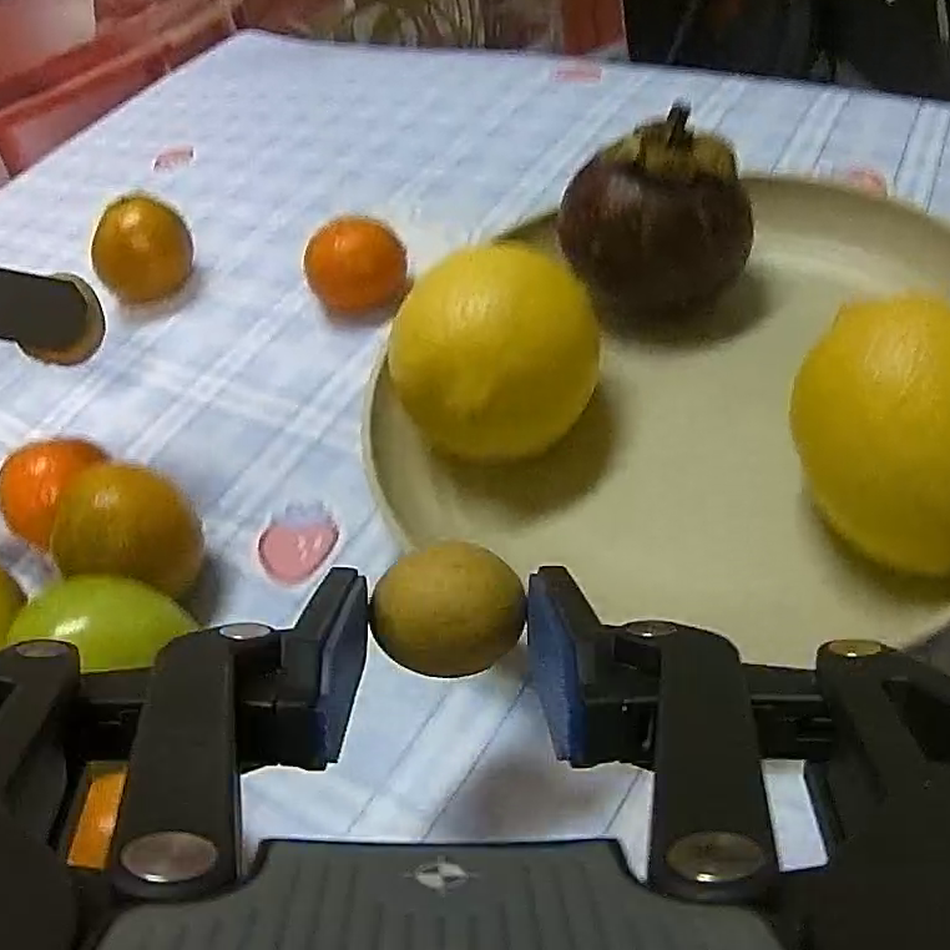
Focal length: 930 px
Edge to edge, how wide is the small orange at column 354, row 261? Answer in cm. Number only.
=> 3.7
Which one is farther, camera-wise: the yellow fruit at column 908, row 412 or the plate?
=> plate
